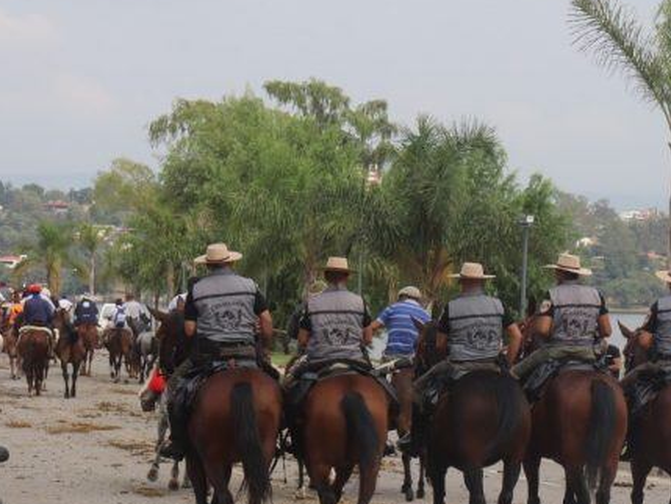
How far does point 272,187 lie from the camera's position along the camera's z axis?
233 ft

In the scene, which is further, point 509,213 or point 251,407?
point 509,213

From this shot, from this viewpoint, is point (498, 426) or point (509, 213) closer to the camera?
point (498, 426)

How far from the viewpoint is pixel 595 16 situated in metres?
38.0

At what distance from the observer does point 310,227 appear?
63.6 metres

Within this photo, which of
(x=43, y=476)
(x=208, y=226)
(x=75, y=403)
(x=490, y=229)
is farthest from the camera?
(x=208, y=226)

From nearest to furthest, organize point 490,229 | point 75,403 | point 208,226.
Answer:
point 75,403 < point 490,229 < point 208,226

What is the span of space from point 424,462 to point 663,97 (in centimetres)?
2258

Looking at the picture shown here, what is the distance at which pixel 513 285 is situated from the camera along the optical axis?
6227cm

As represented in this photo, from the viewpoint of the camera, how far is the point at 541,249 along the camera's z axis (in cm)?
6173

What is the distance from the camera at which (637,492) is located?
15.8m

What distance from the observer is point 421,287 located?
5320 centimetres

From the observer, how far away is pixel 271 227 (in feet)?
212

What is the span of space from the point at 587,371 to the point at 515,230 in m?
39.1

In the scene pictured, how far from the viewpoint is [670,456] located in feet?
48.7

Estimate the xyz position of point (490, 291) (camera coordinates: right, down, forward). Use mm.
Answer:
(5424, 1395, 59881)

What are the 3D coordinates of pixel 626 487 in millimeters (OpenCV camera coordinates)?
(3861, 3126, 22533)

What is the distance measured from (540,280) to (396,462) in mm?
38685

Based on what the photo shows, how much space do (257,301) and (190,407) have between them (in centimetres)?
110

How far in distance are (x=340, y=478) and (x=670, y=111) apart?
2588 cm

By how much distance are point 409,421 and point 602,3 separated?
70.9ft

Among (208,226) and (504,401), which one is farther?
(208,226)

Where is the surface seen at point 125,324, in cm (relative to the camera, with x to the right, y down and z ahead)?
(-541, 188, 4458)
